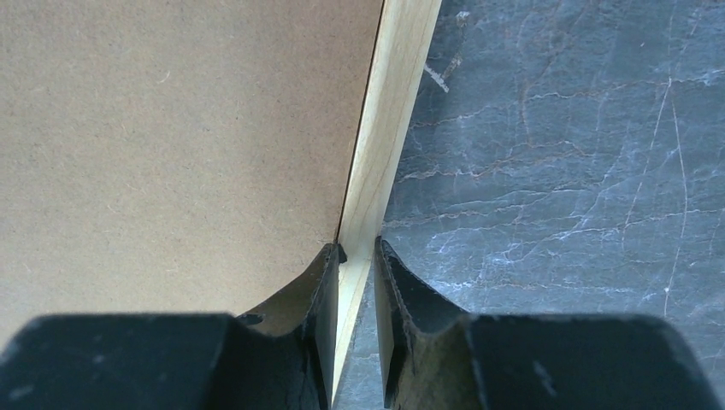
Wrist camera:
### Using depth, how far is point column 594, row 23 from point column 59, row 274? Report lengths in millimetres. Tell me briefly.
It comes to 240 mm.

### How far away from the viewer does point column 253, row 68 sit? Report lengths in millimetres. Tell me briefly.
Somewhere near 119 mm.

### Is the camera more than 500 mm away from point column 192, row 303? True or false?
false

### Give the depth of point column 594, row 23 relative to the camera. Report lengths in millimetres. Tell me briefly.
115 mm.

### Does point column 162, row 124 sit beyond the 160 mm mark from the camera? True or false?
false

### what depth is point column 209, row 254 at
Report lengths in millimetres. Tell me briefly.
Somewhere near 163 mm.

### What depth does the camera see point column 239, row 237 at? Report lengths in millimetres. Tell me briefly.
About 158 mm from the camera.

